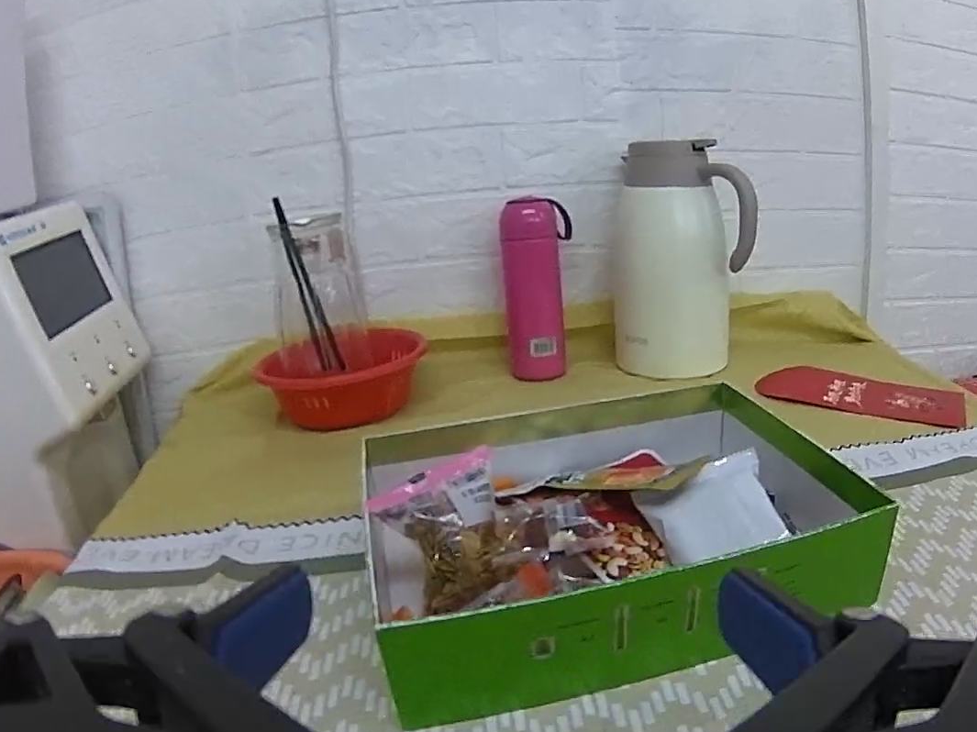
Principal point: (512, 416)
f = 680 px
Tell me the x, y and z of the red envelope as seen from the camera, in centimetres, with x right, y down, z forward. (29.2, -2.4, 68.3)
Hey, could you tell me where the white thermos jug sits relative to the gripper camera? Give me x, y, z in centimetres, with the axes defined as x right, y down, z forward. (15.0, -15.9, 69.6)
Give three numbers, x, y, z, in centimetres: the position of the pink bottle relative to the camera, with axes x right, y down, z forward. (0.5, -17.9, 71.2)
